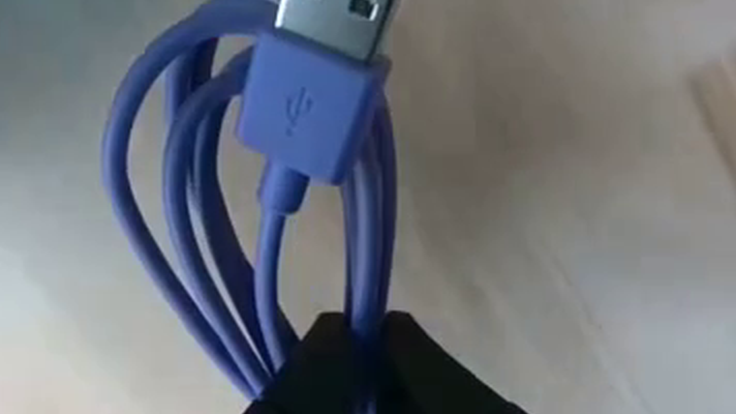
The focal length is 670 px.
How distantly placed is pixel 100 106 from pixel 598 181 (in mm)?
88

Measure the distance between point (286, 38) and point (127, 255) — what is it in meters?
0.072

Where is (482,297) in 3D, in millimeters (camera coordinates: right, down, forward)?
(21, 16, 123)

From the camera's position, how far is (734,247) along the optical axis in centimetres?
11.4

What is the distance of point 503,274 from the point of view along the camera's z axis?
12.1 cm

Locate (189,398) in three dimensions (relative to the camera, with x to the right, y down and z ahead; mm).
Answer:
(-39, 42, 142)

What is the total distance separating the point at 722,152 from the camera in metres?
0.109

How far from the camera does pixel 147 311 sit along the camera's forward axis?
0.443 ft

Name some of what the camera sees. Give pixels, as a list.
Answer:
- purple USB cable (269, 166)

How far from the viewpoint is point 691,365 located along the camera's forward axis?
0.123 meters

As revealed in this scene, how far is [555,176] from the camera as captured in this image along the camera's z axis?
0.372 ft

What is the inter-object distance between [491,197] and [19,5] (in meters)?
0.089

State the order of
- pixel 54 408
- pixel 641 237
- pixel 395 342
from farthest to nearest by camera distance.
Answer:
pixel 54 408 → pixel 641 237 → pixel 395 342

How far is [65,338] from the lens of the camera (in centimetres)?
14.1

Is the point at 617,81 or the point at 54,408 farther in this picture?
the point at 54,408

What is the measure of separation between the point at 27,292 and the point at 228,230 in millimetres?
58

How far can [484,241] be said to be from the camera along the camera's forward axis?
119 mm

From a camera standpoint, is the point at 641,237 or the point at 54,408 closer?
the point at 641,237
